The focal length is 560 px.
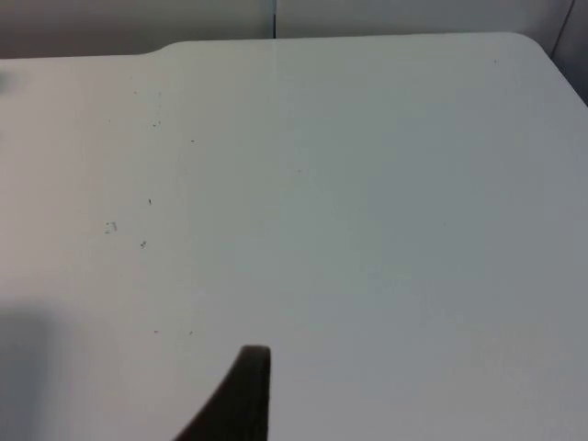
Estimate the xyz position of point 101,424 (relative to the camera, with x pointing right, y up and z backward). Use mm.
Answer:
(-133, -131, -392)

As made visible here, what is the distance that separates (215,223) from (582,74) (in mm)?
593

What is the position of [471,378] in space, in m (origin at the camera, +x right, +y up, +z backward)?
(0.132, -0.105, -0.416)

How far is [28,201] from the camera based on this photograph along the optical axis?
536 mm

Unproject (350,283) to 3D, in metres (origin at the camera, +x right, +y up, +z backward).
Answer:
(0.049, -0.040, -0.474)

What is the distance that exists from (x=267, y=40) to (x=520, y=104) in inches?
12.87

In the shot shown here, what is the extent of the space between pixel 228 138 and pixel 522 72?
381 mm

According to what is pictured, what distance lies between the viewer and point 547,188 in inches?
21.96

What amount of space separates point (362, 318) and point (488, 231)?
157mm

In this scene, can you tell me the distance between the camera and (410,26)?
0.78 m

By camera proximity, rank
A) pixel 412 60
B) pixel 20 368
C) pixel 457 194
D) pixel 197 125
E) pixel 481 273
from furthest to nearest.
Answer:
1. pixel 412 60
2. pixel 197 125
3. pixel 457 194
4. pixel 481 273
5. pixel 20 368

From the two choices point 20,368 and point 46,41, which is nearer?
point 20,368

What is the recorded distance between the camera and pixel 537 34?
2.631 feet

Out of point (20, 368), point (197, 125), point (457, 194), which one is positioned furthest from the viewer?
point (197, 125)

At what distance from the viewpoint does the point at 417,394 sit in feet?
1.33

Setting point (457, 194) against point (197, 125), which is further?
point (197, 125)

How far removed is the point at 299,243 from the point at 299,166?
10.5 cm

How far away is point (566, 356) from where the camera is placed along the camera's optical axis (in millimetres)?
430

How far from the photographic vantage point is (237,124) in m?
0.62

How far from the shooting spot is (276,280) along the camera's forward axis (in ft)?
1.56

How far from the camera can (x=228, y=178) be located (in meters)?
0.56

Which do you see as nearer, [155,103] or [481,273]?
[481,273]

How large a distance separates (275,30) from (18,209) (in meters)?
0.42
